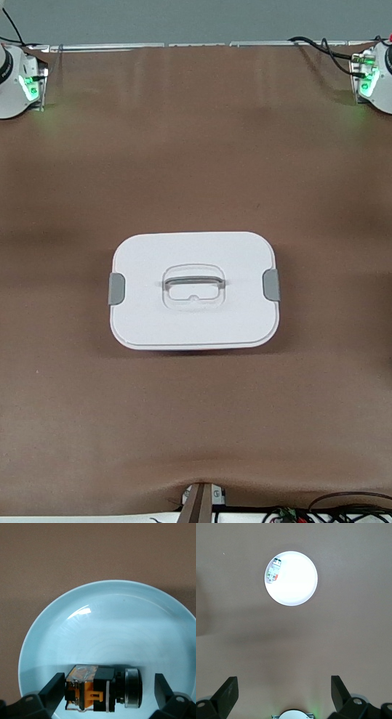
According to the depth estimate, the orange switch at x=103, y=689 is 13.3 centimetres from the camera.
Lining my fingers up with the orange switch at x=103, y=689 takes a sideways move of 0.3 centimetres to the left.
